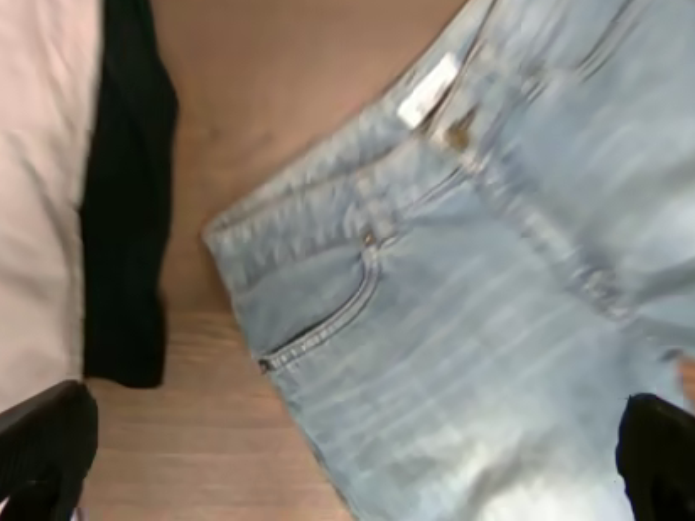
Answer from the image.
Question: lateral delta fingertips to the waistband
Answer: Left by 1.8 centimeters.

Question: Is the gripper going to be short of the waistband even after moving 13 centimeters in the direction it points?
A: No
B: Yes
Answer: B

